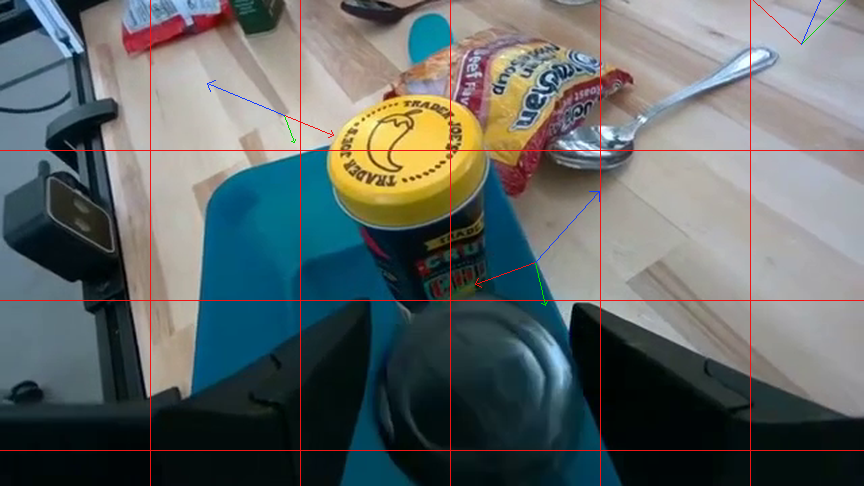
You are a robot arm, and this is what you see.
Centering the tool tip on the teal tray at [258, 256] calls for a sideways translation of 4.0 inches left.
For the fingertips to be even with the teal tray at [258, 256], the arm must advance 4.5 inches.
